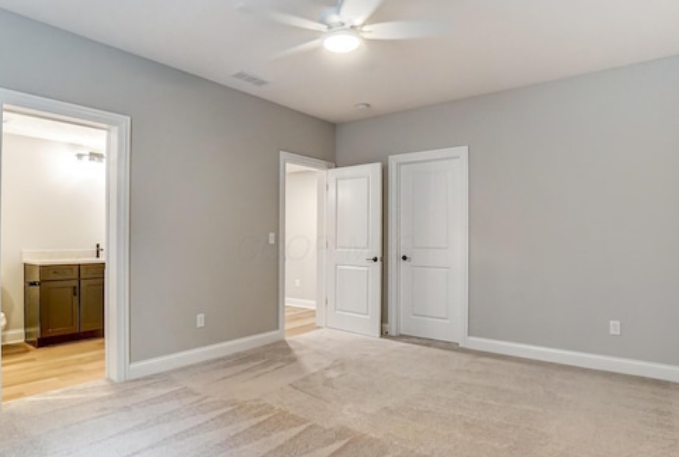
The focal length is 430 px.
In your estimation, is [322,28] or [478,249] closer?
[322,28]

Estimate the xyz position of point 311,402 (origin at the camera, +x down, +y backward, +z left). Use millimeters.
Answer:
(1223, -2982, 199)

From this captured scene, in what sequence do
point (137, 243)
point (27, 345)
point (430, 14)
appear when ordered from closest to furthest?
point (430, 14) → point (137, 243) → point (27, 345)

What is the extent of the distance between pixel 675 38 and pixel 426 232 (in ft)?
8.69

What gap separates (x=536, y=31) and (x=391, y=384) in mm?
2818

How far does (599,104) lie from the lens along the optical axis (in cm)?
395

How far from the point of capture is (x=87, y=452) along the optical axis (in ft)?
7.32

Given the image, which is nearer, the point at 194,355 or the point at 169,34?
the point at 169,34

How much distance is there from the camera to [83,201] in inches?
217

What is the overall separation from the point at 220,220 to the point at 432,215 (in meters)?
2.35

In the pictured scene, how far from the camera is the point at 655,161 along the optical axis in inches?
146

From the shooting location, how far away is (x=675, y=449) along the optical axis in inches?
94.7

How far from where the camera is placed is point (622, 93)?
3.85 meters

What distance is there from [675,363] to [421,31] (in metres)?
3.31

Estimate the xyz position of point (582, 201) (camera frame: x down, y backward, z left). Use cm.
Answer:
(-23, -403, -220)

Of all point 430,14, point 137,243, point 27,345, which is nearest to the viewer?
point 430,14

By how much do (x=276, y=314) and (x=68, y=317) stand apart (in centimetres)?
229

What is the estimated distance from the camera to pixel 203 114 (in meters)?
4.03

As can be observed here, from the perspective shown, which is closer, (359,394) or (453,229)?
(359,394)

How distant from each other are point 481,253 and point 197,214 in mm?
2882

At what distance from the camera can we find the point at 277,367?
149 inches

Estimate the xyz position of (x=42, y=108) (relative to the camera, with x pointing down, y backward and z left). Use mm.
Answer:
(-822, -2964, 2051)

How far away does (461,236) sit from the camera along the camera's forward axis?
15.4 ft
